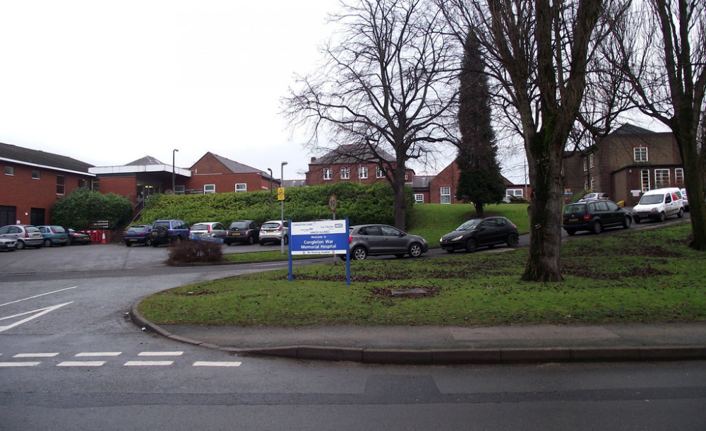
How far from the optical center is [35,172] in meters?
41.2

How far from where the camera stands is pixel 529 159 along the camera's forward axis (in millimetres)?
12500

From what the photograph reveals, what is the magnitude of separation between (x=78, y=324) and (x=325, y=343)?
18.0 ft

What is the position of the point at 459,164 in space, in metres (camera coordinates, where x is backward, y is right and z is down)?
(-36.31, 7.97, -3.84)

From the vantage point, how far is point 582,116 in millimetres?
13352

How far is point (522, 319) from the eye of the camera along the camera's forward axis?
27.3ft

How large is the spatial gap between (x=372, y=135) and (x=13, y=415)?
24.2 metres

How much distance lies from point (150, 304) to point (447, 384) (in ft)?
23.8

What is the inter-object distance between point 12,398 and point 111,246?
1209 inches

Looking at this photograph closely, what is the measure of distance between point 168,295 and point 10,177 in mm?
35384

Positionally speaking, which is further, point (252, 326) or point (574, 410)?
point (252, 326)

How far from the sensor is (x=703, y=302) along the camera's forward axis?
904 cm

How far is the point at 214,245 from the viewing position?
22.0 meters

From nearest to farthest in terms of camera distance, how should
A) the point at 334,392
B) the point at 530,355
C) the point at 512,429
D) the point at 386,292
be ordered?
the point at 512,429
the point at 334,392
the point at 530,355
the point at 386,292

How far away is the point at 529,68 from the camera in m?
12.0

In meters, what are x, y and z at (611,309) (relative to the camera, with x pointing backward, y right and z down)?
(-8.70, 4.65, 1.68)

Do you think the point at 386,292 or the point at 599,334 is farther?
the point at 386,292

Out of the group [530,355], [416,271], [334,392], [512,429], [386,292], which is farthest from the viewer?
[416,271]

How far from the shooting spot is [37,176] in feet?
136

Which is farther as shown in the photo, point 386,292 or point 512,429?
point 386,292

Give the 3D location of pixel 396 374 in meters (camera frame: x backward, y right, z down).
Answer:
(-6.34, 0.57, 2.08)

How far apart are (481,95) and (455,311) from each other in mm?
9339

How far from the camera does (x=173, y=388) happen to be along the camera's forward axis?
580 centimetres
